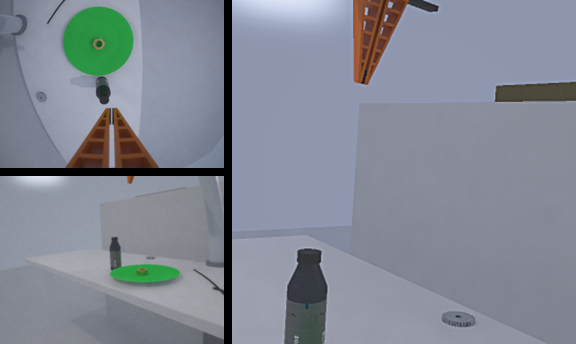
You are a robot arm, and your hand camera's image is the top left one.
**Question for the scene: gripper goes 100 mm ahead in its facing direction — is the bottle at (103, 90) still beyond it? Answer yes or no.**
yes

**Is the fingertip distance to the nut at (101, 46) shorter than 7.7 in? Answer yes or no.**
no

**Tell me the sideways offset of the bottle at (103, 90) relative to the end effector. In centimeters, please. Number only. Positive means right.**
-2.6

